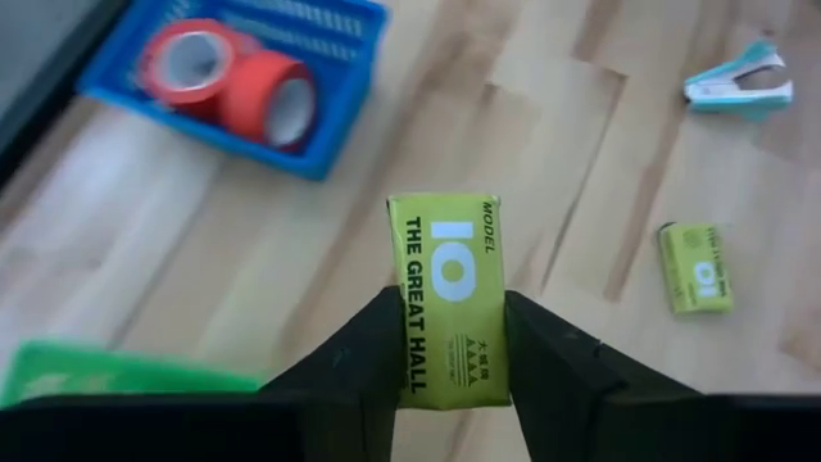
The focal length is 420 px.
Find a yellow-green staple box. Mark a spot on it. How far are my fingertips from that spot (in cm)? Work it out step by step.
Where the fingertips would meet: at (452, 307), depth ≈ 11.0 cm
Yellow-green staple box: at (448, 302), depth ≈ 9.8 cm
Ahead = object depth − fingertip depth = 9.8 − 11.0 = -1.2 cm
Right of the fingertips ≈ -0.2 cm
Down from the fingertips ≈ -0.3 cm
Distance = √(ahead² + right² + down²) = √((-1.2)² + (-0.2)² + (-0.3)²) = 1.3 cm
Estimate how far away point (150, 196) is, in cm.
28.8
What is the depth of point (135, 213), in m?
0.28
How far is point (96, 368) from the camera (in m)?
0.21
